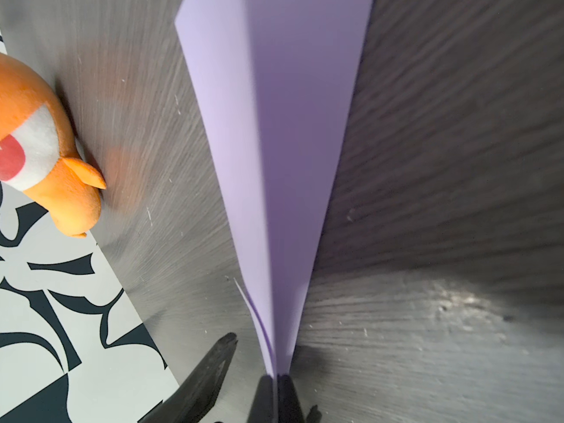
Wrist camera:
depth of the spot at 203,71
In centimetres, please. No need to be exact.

Approx. 12 centimetres

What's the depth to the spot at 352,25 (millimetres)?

Approx. 72 millimetres

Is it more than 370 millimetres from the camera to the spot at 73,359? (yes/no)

Yes

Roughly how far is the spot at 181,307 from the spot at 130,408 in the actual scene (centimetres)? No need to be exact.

Approx. 48 centimetres

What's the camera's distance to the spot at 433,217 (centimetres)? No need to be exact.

Approx. 8 centimetres

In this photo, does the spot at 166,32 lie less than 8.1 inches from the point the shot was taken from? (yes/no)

Yes

